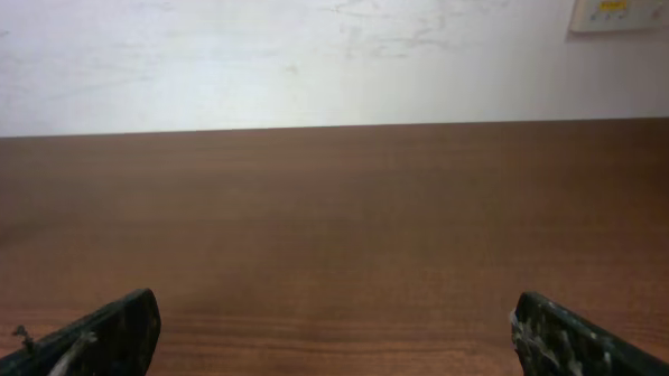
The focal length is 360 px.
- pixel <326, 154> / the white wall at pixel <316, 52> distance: 164 mm.
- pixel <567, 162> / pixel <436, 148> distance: 173 mm.
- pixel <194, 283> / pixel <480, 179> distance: 350 mm.
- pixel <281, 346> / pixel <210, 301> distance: 81 mm.
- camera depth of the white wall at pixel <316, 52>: 557 mm.
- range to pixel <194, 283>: 330 mm.
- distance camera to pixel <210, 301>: 312 mm.
